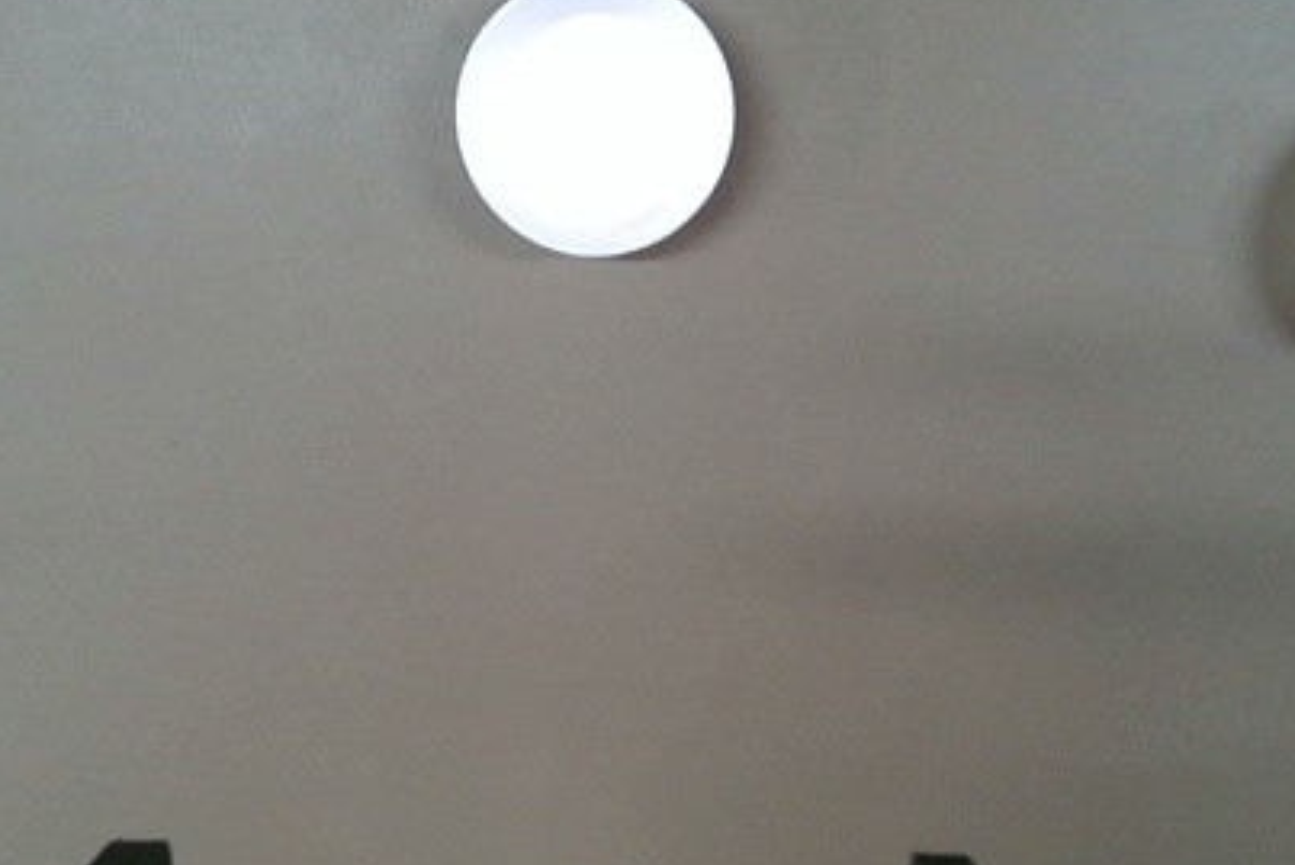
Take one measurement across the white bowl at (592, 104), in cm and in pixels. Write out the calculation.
Real size ≈ 12.3 cm
Edges: (457, 114), (734, 114)
Size in the image = 734 - 457 = 277 px
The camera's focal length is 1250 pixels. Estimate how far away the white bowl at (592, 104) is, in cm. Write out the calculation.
Distance from the camera = focal length × real size / size in the image = 1250 × 12.3 / 277 = 55.5 cm
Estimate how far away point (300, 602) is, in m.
0.634
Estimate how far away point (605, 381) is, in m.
0.602
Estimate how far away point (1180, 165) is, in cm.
56.5
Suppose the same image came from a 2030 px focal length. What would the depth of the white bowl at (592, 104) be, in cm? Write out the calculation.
Distance from the camera = focal length × real size / size in the image = 2030 × 12.3 / 277 = 90.1 cm
